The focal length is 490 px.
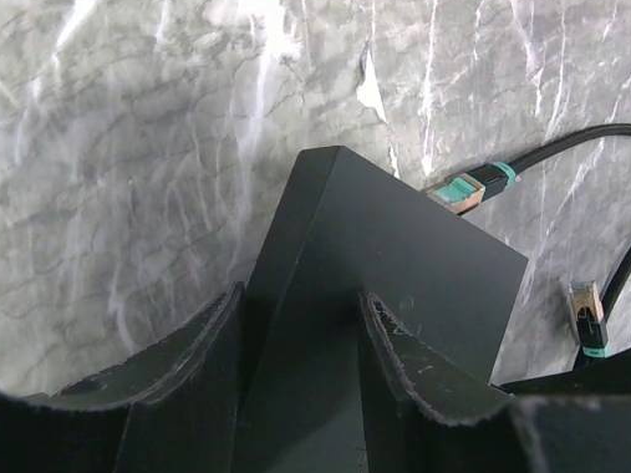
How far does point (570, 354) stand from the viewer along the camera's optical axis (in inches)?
10.12

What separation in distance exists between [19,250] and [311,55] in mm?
106

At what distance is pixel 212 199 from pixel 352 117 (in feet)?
0.195

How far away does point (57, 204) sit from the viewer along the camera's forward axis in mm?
129

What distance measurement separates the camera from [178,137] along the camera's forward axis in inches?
5.66

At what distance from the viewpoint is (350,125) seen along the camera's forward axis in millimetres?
174

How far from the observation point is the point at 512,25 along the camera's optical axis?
0.212 meters

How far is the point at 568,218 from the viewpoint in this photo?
24.5 cm

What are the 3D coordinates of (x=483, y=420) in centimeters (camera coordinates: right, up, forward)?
(1.4, -1.6, 4.1)

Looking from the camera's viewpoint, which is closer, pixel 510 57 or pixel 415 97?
pixel 415 97

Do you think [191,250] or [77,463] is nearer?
[77,463]

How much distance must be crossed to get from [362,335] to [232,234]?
56 millimetres

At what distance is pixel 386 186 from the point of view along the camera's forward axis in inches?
5.90

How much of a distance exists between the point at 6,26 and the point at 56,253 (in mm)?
57

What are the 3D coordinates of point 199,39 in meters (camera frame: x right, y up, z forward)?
(-0.034, 0.058, 0.145)

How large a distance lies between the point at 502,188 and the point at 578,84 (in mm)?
82

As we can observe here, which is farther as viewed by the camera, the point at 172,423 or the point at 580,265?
the point at 580,265

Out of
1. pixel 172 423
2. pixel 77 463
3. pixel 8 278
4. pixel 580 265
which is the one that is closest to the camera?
pixel 77 463

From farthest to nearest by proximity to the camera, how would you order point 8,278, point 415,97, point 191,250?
point 415,97, point 191,250, point 8,278

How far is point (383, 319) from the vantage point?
0.115 metres

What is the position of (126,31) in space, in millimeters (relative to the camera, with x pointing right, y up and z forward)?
(-52, 56, 134)

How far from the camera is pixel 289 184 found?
0.160 meters

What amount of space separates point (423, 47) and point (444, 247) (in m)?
0.080
